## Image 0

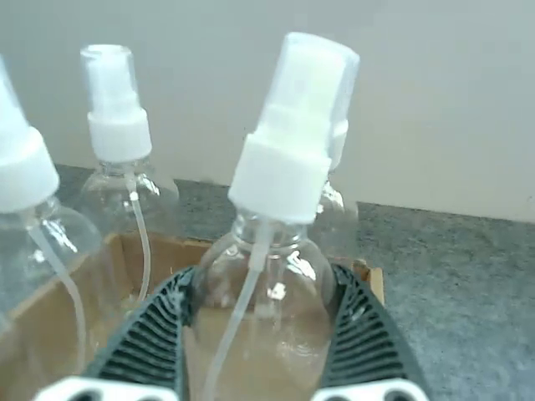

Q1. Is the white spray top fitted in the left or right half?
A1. left

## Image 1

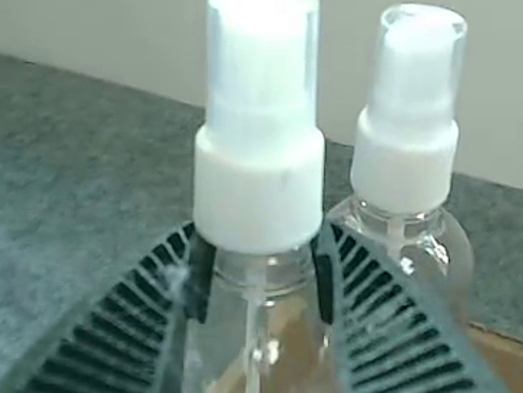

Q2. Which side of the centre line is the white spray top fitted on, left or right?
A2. right

